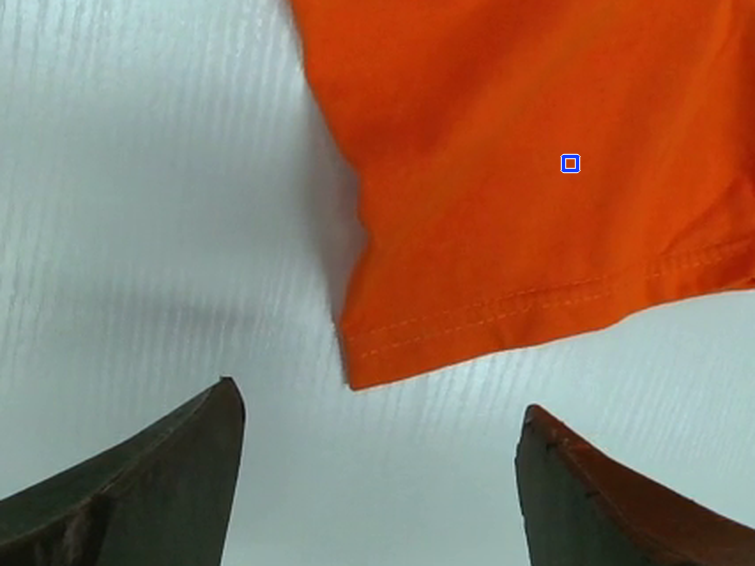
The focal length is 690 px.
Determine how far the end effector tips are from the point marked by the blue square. roughly 110 mm
